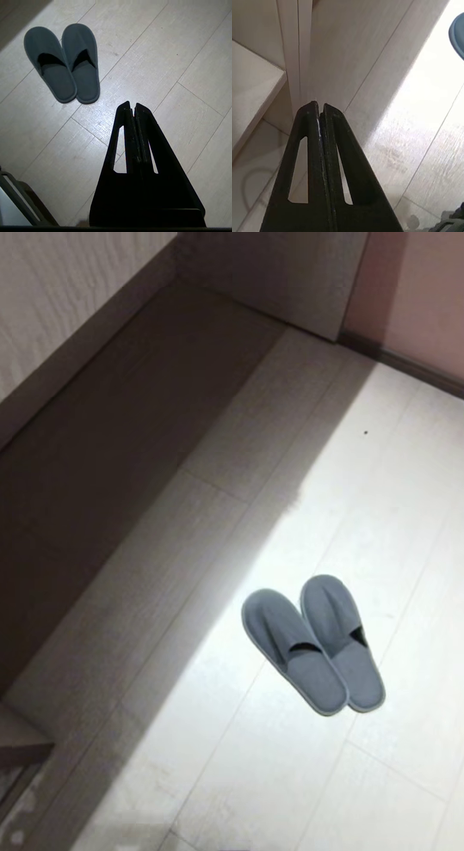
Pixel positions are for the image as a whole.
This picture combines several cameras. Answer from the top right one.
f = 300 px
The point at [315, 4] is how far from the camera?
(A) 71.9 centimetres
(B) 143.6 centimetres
A

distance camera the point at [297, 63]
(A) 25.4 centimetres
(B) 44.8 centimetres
A

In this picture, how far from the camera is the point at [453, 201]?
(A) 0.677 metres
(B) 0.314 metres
A

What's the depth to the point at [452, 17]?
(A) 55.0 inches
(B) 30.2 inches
B

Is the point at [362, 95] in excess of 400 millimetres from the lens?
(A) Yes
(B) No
A

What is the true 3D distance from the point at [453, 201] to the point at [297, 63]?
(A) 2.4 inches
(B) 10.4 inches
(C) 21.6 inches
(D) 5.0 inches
C

